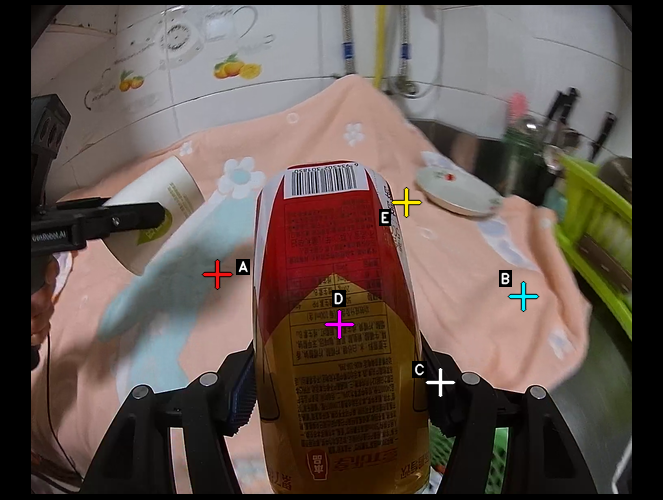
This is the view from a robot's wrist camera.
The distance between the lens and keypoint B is ten inches.
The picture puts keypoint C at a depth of three inches.
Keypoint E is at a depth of sixteen inches.
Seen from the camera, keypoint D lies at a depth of three inches.
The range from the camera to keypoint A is twelve inches.
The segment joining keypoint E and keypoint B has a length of ten inches.
